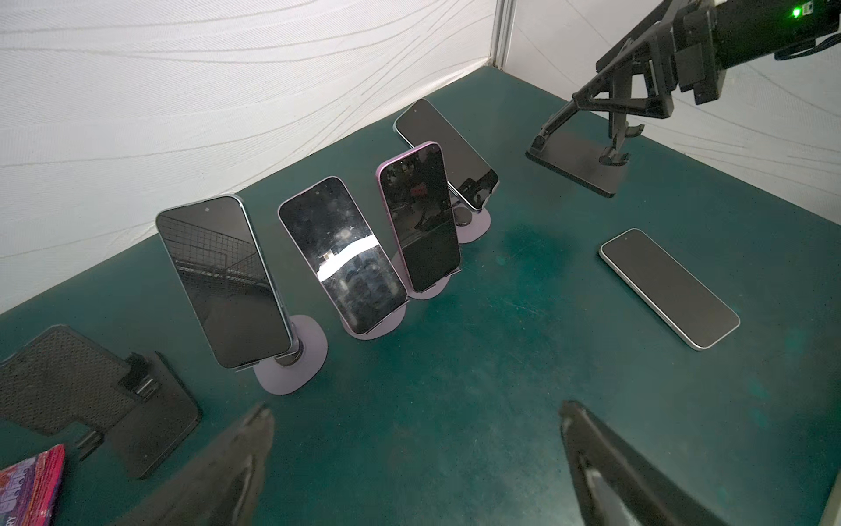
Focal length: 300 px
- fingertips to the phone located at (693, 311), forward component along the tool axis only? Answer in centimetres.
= 21.2
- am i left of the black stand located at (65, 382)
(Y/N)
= N
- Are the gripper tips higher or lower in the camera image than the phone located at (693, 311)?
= lower
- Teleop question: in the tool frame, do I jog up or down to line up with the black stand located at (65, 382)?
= down
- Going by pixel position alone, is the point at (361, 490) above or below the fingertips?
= below
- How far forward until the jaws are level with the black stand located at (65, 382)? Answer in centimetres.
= 12.0
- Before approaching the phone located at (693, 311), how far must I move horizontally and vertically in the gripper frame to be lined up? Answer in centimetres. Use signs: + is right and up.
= [32.8, -12.3]
